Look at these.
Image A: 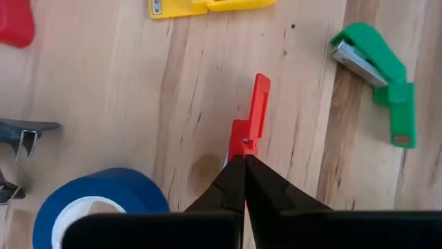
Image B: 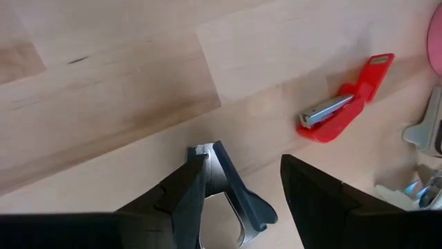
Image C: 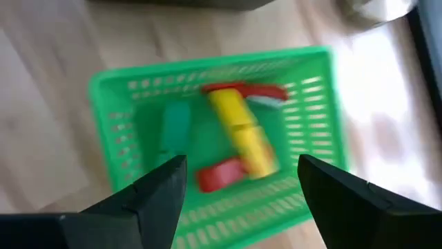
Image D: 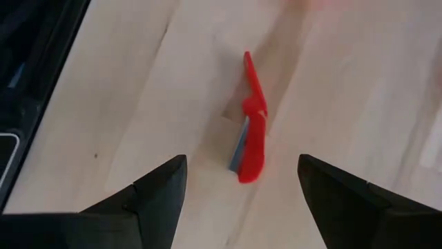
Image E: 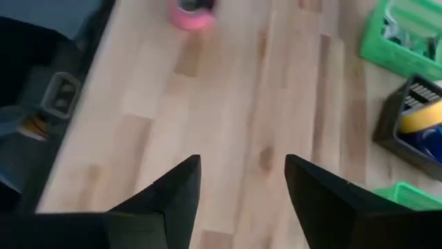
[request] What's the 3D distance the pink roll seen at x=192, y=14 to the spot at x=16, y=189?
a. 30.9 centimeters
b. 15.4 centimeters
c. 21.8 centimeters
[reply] a
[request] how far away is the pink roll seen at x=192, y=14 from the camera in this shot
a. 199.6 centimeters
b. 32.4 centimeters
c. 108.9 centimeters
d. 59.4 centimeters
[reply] b
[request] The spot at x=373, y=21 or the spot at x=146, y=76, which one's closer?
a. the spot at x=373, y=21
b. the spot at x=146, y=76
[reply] b
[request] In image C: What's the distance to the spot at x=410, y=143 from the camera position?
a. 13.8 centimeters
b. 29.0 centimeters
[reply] b
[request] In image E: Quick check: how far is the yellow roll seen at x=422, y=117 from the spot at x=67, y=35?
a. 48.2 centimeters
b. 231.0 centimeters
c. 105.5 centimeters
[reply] a
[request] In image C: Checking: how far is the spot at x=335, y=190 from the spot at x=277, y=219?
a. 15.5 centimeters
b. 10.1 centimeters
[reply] b
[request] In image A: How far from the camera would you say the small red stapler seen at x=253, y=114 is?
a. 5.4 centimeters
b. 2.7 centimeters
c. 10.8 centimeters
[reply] c
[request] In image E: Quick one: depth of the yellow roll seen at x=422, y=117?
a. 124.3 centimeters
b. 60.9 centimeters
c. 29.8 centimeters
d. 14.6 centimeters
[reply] c
